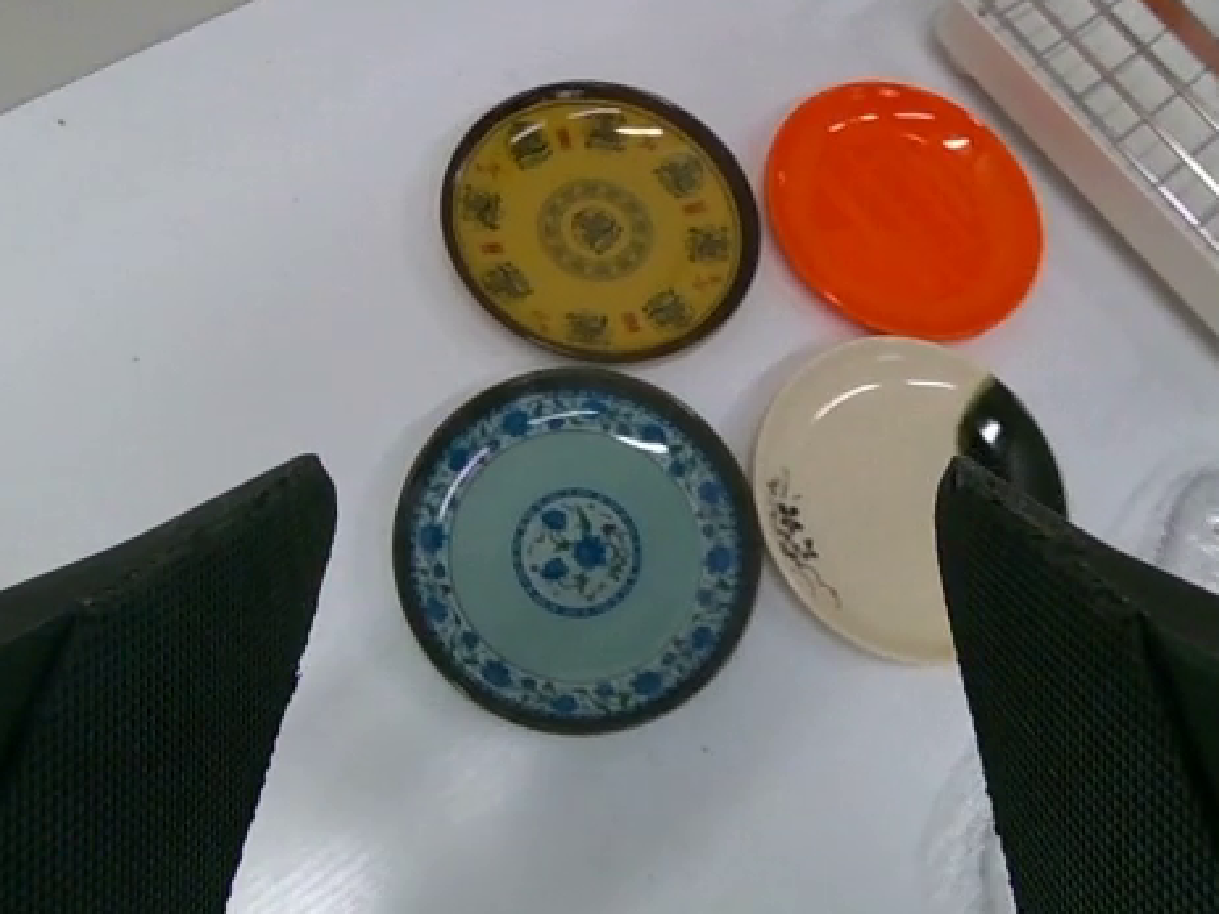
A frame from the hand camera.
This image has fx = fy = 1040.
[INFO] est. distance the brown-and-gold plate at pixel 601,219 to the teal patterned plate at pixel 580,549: 16.0 centimetres
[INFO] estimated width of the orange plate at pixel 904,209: 15.1 centimetres
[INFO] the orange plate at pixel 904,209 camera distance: 53.4 centimetres
